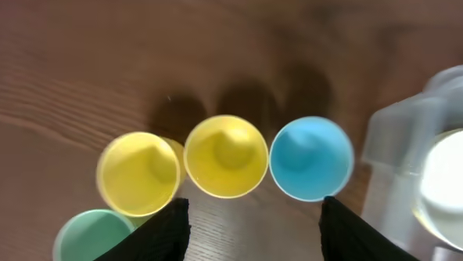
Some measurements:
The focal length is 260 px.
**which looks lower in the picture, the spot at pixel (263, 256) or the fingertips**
In the picture, the spot at pixel (263, 256) appears lower than the fingertips.

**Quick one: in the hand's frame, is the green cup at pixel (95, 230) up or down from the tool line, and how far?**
It's 14.7 cm down in the gripper's frame.

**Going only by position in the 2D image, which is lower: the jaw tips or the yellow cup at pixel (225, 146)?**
The jaw tips are lower in the 2D image.

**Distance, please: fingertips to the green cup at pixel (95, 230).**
I'd put it at 24.6 cm.

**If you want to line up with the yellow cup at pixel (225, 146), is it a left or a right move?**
Looks like left.

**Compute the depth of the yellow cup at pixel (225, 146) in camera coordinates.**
That's 32.0 cm.

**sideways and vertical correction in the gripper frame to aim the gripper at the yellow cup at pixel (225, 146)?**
Move 2.9 cm left and 9.7 cm down.

